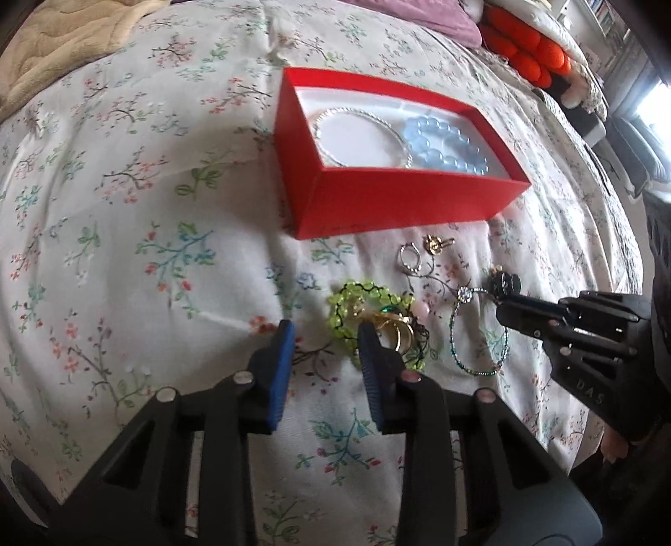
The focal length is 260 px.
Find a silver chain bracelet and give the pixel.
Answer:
[357,134]

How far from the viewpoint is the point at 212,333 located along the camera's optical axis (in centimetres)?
11.1

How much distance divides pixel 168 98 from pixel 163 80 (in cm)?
4.5

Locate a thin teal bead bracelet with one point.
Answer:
[478, 331]

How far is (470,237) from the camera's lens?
177 mm

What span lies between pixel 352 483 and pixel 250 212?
154mm

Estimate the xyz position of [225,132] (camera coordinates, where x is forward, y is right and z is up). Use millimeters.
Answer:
(152, -68, 91)

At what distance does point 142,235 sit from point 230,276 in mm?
58

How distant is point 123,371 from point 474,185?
8.56 inches

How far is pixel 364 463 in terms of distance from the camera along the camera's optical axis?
0.100 metres

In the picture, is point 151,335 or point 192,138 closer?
point 151,335

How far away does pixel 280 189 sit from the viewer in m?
0.148

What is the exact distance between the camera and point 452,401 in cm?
6.7

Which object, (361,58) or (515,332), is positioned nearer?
(515,332)

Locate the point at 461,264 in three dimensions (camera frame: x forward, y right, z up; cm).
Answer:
(16.4, 9.7, 0.0)

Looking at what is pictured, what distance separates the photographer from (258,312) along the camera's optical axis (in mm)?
121

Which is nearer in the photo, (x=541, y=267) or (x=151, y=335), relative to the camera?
(x=151, y=335)

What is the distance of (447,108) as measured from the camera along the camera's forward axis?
6.86 inches

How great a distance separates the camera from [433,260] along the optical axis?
0.159 metres

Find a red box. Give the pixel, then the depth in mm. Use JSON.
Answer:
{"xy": [402, 201], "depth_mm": 130}
